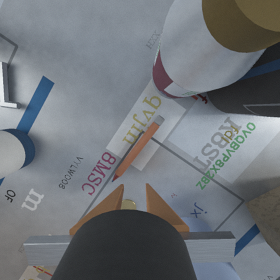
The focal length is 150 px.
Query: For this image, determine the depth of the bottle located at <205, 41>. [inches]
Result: 2.0 inches, roughly.
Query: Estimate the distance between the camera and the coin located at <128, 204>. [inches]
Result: I'd estimate 7.0 inches.
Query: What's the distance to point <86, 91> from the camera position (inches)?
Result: That's 6.0 inches.
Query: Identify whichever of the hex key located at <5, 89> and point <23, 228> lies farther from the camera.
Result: Point <23, 228> sits farther back.
